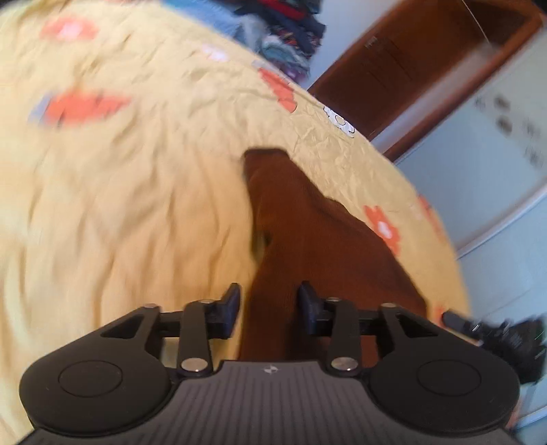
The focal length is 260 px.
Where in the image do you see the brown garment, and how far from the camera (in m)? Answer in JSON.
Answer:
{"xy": [283, 218], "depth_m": 0.207}

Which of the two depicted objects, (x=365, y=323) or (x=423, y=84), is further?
(x=423, y=84)

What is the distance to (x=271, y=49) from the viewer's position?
152.1 centimetres

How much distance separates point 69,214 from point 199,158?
12.8 cm

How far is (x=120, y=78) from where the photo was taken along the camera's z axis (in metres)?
0.206

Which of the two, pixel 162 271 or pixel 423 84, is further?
pixel 423 84

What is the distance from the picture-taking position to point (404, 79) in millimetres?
1967

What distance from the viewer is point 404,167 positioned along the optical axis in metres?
1.377

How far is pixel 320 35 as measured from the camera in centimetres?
160.0

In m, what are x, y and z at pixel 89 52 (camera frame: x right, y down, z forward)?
(-0.218, -0.212, 0.193)

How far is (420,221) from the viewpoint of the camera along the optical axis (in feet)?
1.868

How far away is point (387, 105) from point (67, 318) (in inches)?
111.27

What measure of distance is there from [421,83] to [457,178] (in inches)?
66.17

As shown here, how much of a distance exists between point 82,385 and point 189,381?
1.14 inches

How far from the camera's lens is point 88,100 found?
0.554 ft

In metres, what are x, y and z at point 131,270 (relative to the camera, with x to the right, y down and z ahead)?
(-0.084, 0.025, 0.139)

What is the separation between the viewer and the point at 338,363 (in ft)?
0.197

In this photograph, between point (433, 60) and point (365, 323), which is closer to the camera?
point (365, 323)
